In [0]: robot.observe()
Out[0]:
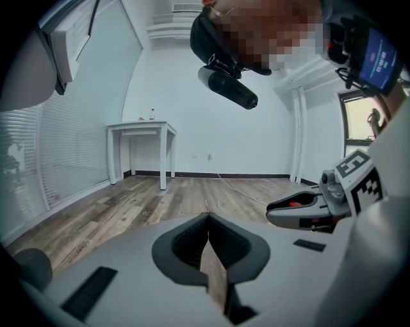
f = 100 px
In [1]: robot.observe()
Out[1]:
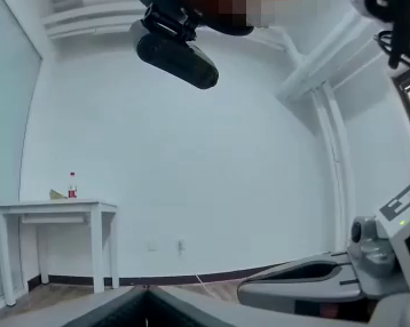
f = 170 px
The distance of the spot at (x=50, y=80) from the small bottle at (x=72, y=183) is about one hundred thirty-eight centimetres.
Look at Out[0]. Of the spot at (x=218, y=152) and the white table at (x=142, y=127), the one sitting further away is the spot at (x=218, y=152).
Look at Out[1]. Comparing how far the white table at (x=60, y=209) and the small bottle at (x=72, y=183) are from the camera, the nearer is the white table.
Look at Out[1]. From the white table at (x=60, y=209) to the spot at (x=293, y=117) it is two hundred fifty-four centimetres.
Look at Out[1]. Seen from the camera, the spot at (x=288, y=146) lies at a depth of two hundred four centimetres.
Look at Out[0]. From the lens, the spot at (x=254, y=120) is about one hundred fifty-five centimetres away.
